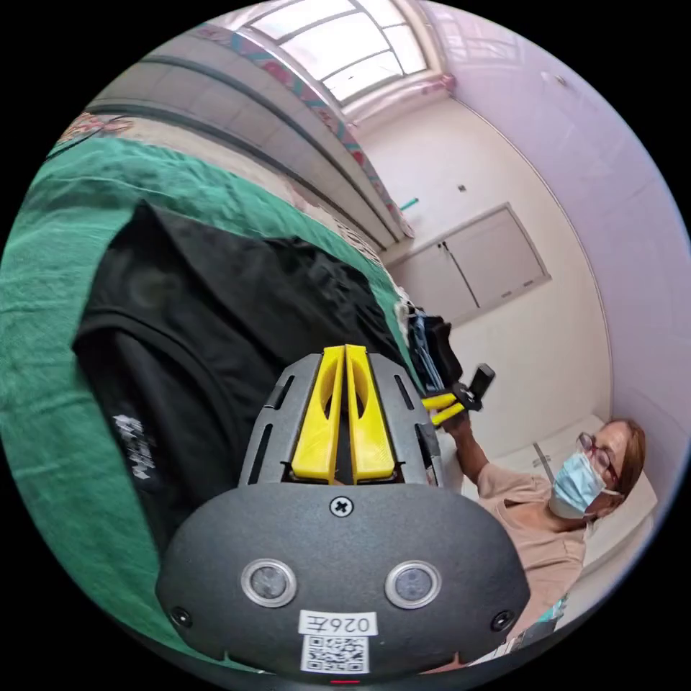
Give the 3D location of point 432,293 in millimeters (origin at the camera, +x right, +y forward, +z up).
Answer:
(1256, 2842, 896)

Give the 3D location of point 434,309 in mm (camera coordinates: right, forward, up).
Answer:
(1292, 2877, 659)

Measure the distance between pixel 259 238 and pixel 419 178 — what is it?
3522 millimetres

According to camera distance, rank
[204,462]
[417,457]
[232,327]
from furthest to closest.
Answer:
[232,327]
[204,462]
[417,457]

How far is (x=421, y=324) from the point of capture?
107.6cm

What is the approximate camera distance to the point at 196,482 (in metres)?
0.14

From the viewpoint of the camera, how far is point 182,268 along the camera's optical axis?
204mm

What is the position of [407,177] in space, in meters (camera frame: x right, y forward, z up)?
(0.957, 2.492, 2.855)

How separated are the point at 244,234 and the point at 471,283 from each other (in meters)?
3.06

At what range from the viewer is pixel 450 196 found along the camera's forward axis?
234.6 centimetres

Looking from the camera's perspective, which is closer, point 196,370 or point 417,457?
point 417,457

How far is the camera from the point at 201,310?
221 millimetres

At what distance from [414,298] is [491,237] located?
1.54m

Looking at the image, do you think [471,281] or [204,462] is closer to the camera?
[204,462]

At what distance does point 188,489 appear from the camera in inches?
5.18

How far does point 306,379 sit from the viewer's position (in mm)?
95

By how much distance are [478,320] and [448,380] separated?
208.4 centimetres

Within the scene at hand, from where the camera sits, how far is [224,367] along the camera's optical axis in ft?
0.73

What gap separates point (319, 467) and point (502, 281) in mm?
3361

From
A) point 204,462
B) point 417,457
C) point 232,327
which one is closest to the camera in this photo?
point 417,457

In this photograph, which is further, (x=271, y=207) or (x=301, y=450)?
(x=271, y=207)

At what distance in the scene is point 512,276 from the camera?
88.49 inches

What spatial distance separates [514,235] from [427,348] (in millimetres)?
2829
